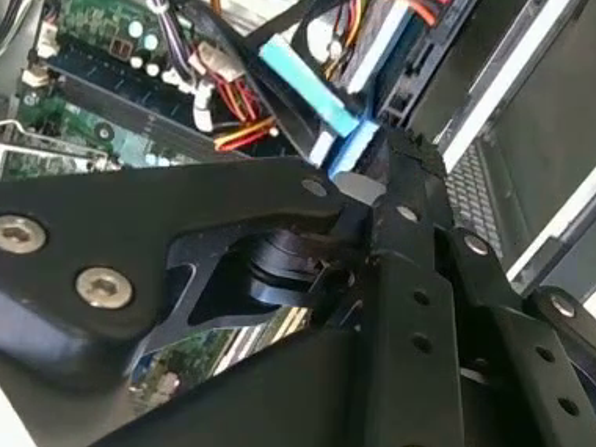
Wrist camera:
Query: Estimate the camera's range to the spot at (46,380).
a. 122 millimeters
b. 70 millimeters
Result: b.
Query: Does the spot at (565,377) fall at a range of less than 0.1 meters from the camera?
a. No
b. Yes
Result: b.
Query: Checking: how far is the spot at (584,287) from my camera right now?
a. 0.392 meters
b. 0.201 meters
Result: b.
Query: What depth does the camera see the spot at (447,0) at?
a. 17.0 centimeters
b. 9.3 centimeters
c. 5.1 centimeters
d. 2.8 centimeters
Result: a.
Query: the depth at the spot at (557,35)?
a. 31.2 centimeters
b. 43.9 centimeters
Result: a.
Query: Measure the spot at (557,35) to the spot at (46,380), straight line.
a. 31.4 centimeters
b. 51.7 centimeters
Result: a.
